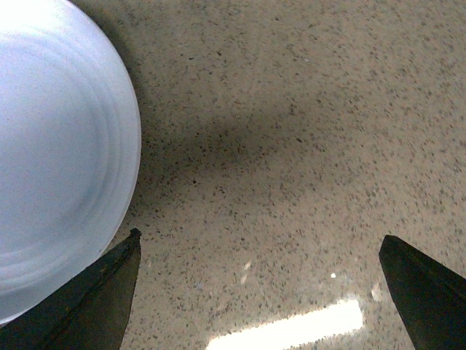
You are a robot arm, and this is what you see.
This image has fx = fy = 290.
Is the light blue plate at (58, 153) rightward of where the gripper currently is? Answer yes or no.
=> No
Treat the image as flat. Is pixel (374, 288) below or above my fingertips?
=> Below
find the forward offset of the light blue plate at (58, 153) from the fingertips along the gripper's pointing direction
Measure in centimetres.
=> 10.0cm
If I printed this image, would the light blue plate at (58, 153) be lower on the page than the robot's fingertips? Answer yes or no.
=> No
